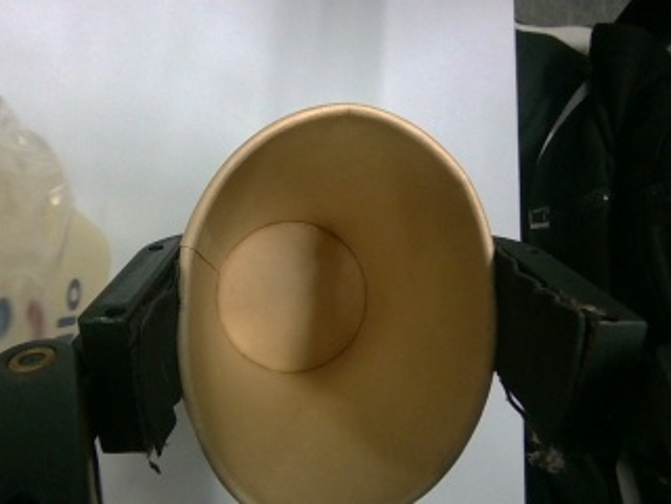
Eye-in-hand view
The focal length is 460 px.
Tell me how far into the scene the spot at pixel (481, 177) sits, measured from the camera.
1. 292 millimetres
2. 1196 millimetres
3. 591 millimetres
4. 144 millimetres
1

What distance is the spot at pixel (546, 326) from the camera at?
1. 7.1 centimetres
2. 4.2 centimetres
1

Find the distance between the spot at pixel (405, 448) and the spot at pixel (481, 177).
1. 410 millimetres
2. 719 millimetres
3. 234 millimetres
3

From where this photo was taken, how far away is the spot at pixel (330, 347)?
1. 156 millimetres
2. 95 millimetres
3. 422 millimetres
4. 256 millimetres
1

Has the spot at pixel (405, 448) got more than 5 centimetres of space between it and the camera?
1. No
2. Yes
2

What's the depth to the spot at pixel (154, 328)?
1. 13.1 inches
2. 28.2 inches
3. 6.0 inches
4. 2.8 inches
4

